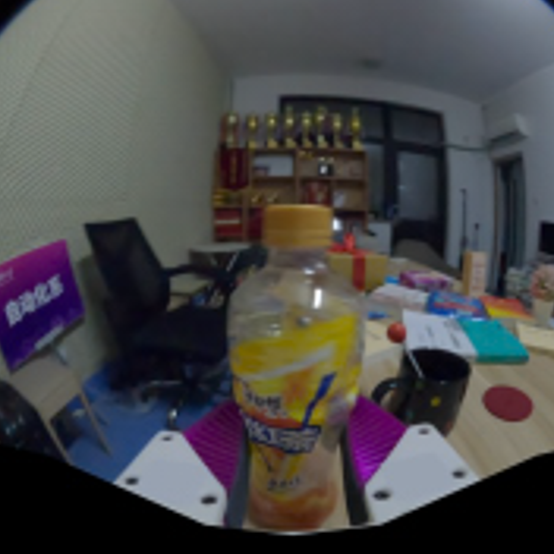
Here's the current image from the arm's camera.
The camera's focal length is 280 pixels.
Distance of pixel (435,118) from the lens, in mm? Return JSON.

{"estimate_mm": 2853}

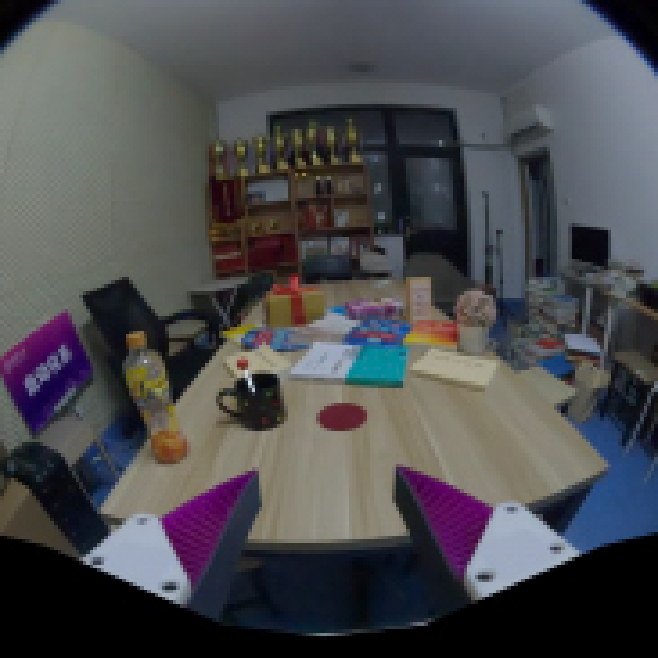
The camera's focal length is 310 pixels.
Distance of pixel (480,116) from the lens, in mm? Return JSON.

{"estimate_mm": 2931}

